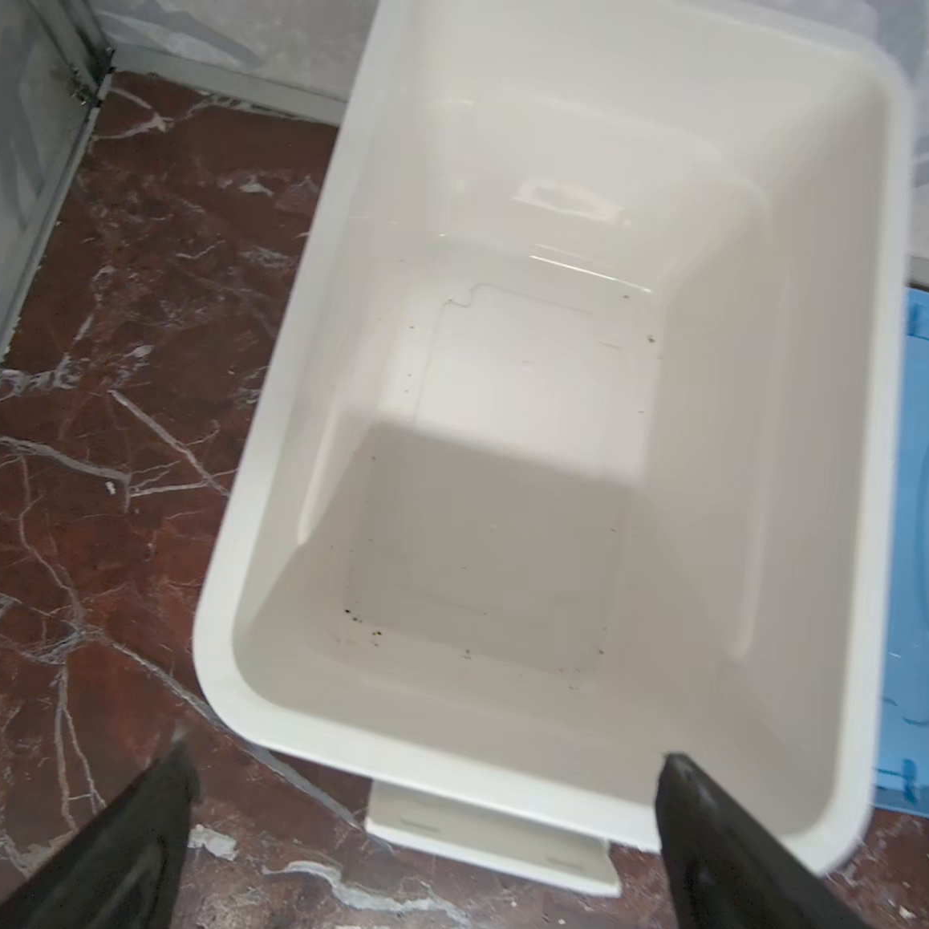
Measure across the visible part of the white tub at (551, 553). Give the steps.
True size ~ 23.9 cm
Opposite edges: (257, 413), (893, 468)
Size in the image = sqrt((893 - 257)**2 + (468 - 413)**2) = 638 px
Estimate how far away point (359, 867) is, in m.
0.33
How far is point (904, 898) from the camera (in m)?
0.34
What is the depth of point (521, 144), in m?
0.32
